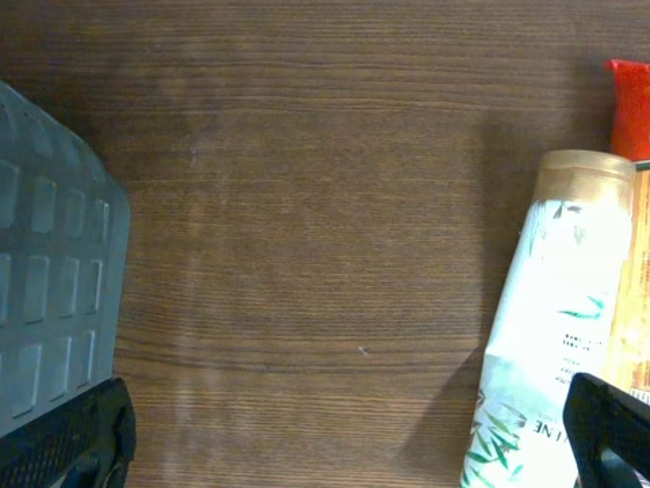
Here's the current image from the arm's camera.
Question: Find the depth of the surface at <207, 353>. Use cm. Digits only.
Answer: 27.5

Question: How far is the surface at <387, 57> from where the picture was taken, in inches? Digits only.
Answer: 11.0

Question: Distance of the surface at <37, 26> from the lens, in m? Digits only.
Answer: 0.308

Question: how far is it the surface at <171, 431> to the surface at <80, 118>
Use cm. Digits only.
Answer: 21.0

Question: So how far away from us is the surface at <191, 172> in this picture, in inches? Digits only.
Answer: 11.3

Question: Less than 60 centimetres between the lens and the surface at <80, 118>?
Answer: Yes.

